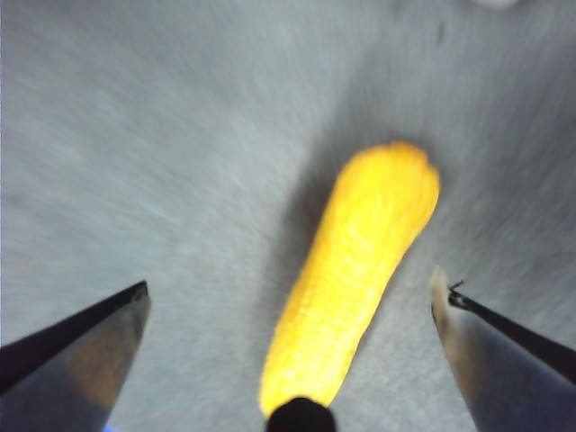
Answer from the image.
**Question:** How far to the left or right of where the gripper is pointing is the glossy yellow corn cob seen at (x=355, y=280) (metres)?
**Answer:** Maybe 0.023 metres right.

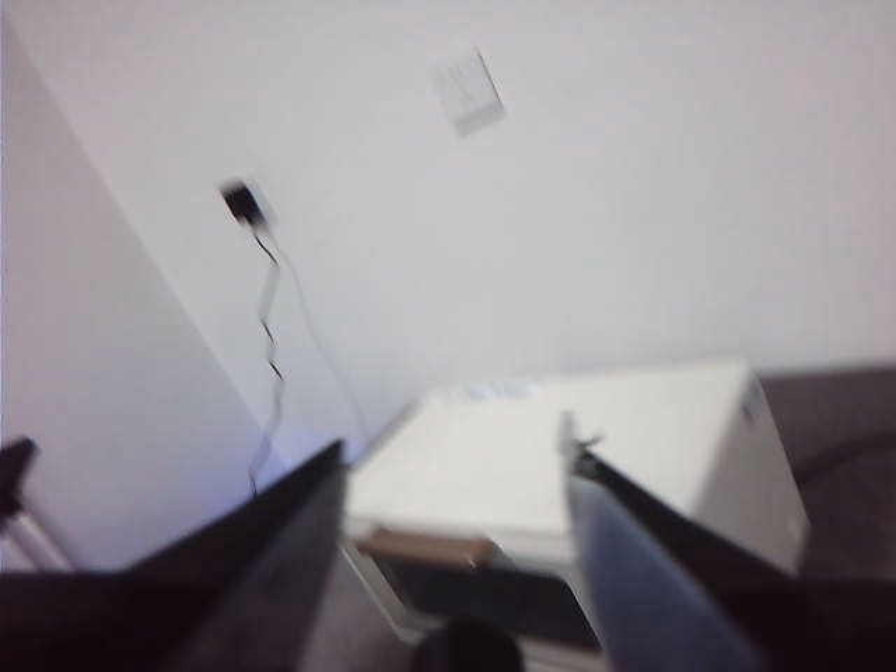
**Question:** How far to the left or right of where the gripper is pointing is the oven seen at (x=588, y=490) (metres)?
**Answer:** Maybe 0.023 metres right.

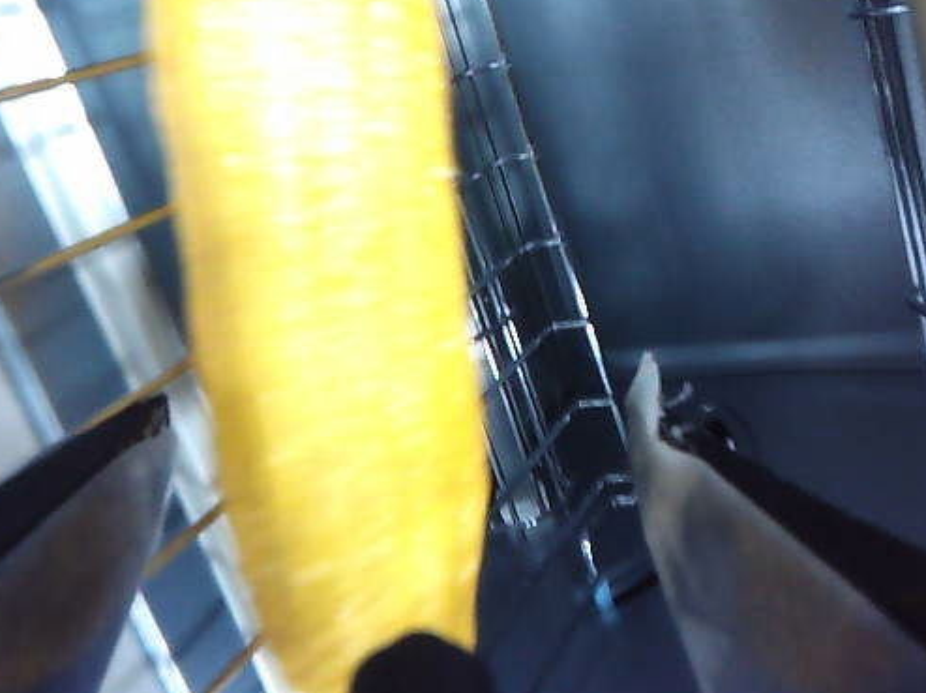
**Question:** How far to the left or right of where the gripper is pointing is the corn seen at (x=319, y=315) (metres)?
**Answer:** Maybe 0.012 metres left.

